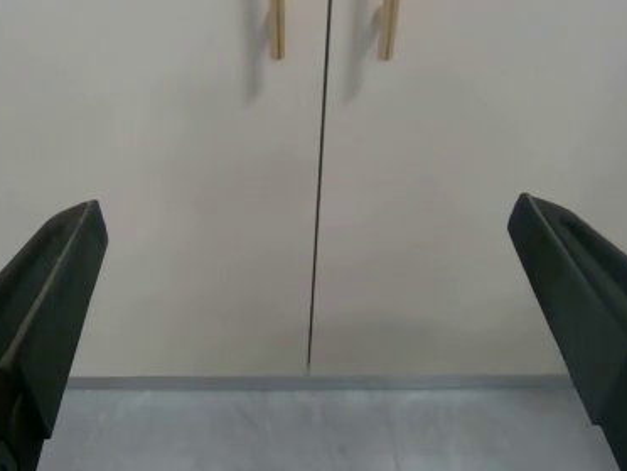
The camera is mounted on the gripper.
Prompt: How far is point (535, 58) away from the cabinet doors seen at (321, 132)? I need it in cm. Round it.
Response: 18 cm

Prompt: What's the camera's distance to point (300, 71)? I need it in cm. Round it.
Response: 43 cm

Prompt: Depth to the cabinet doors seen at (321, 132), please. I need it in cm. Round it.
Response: 47 cm

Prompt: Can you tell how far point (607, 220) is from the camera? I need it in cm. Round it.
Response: 56 cm

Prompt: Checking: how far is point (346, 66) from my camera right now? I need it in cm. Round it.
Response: 43 cm

